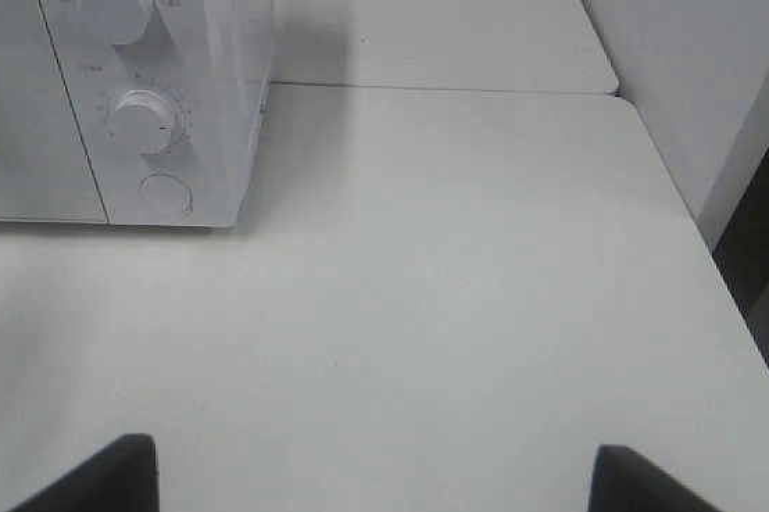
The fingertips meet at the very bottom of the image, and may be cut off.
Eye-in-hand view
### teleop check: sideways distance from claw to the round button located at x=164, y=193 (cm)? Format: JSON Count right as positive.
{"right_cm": -15}

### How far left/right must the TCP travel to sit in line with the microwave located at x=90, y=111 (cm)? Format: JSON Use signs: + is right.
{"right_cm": -18}

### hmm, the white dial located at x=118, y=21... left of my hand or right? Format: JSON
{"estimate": "left"}

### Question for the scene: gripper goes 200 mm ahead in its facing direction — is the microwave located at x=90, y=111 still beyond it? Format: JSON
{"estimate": true}

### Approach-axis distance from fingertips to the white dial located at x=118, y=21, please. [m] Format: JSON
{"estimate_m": 0.32}

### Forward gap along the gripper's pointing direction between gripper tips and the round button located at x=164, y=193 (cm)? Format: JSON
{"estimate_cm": 39}

